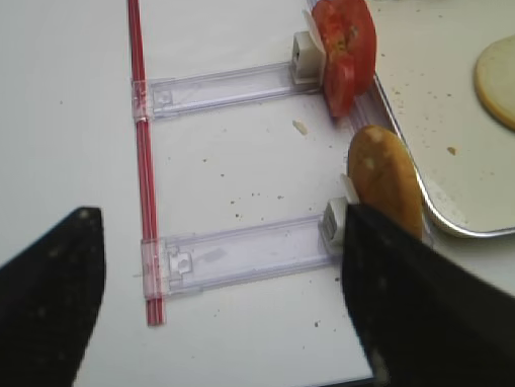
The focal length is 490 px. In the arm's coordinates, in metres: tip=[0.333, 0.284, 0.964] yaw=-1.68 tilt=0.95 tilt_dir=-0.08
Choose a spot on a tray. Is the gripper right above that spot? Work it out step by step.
Tray: pixel (479, 169)
Going straight down, the gripper lands at: (233, 365)
Offset right in the picture: about 0.177 m
Offset up in the picture: about 0.123 m
Picture right, in the arm's axes = (cos(yaw), sin(yaw)) = (cos(-1.68), sin(-1.68)) = (-0.109, -0.994)
Picture up, in the arm's axes = (-sin(yaw), cos(yaw)) = (0.994, -0.109)
Move = offset right * picture right + offset up * picture up = 0.177 * (-0.109, -0.994) + 0.123 * (0.994, -0.109) = (0.103, -0.189) m
New position = tip + move = (0.333, 0.284) + (0.103, -0.189) = (0.436, 0.095) m
Distance to move = sqrt(0.103^2 + (-0.189)^2) = 0.215 m
Lined up (within 0.02 m)? 0.215 >= 0.02, so no
